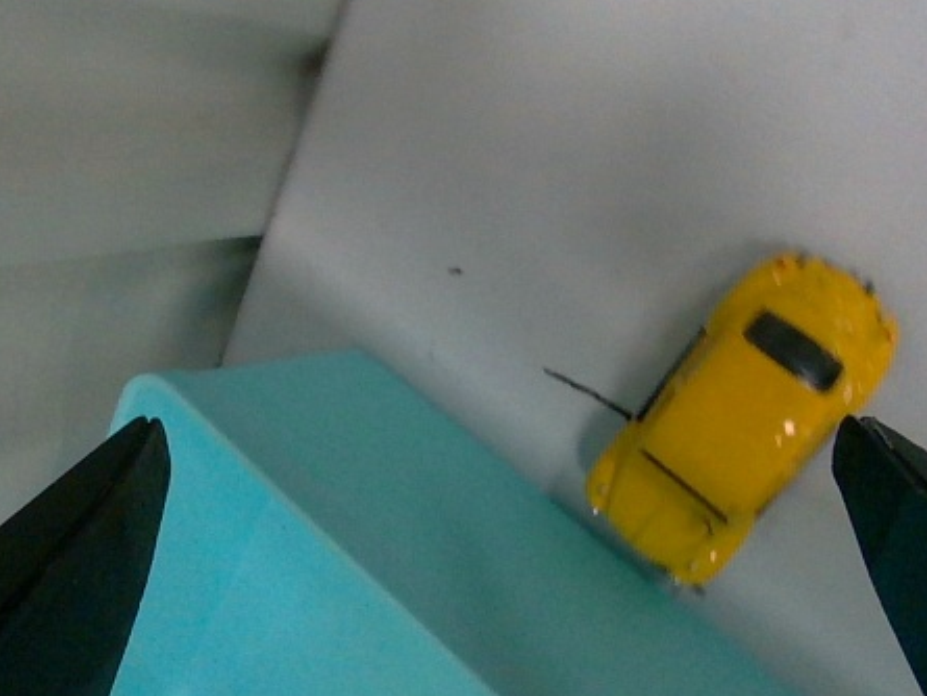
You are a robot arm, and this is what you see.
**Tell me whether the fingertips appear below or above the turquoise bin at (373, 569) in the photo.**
above

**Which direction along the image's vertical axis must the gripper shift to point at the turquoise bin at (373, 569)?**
down

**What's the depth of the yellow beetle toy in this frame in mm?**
217 millimeters

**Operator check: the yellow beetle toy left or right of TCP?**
right

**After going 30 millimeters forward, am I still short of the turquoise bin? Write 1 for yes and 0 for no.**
1

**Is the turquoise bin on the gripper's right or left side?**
left

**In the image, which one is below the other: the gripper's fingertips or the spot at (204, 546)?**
the spot at (204, 546)

